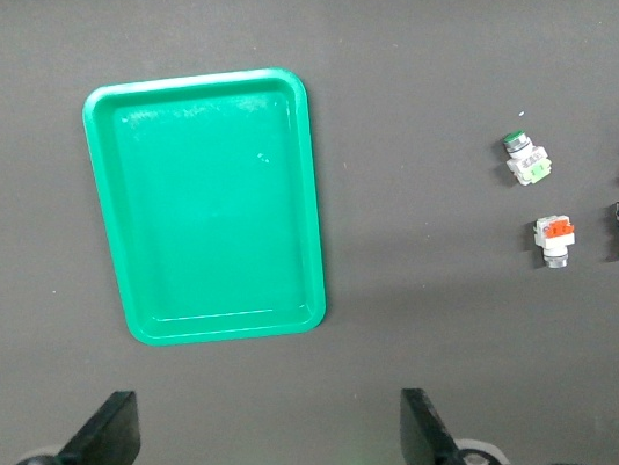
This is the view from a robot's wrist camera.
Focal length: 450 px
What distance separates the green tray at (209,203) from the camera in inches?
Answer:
23 inches
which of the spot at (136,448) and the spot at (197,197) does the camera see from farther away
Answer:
the spot at (197,197)
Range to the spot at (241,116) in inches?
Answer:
22 inches
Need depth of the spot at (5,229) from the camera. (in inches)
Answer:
23 inches
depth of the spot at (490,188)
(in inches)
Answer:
23 inches
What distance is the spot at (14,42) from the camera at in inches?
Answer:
21 inches
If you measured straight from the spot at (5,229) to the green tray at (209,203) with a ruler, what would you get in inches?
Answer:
11 inches
